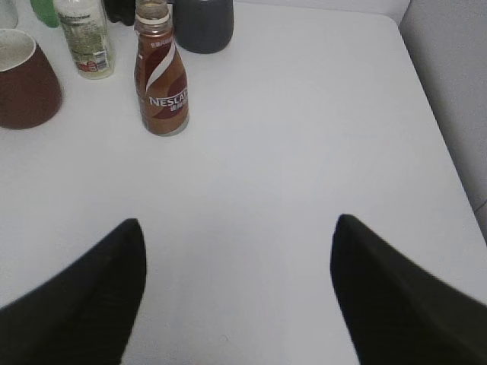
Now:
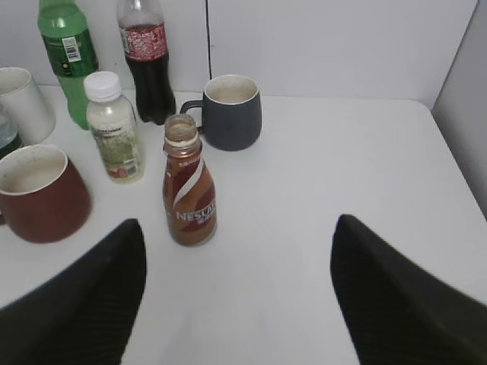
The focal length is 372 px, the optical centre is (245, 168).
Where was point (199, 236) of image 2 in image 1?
[172, 125]
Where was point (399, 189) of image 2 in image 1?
[361, 93]
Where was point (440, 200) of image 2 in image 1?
[396, 103]
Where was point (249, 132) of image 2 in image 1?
[220, 34]
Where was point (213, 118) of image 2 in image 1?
[184, 16]
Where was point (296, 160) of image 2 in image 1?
[266, 65]
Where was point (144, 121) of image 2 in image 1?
[112, 21]
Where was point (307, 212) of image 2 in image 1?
[274, 111]
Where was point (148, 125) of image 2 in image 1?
[117, 26]
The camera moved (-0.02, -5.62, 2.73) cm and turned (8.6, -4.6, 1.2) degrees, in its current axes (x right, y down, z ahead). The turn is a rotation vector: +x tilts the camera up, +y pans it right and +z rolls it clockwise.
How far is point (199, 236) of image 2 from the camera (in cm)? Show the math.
Same point in image 1: (172, 125)
Lens distortion: small
Corrected for the turn = (172, 125) rotated by (-8.6, 4.6, -1.2) degrees = (203, 182)
Shift in y = 182 - 236 = -54 px
Pixels from centre = 182 - 168 = 14 px
Depth = (focal length × move down - pixels from centre × move ahead) / shift = (372 × (-5.62) - 14 × 2.73) / (-54) = (-2090.64 - 38.22) / (-54) = -2128.86 / (-54) = 39.4 cm
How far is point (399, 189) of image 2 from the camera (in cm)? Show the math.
Same point in image 1: (361, 93)
Lens distortion: small
Corrected for the turn = (361, 93) rotated by (-8.6, 4.6, -1.2) degrees = (391, 146)
Shift in y = 146 - 189 = -43 px
Pixels from centre = 146 - 168 = -22 px
Depth = (focal length × move down - pixels from centre × move ahead) / shift = (372 × (-5.62) - (-22) × 2.73) / (-43) = (-2090.64 - (-60.06)) / (-43) = -2030.58 / (-43) = 47.2 cm
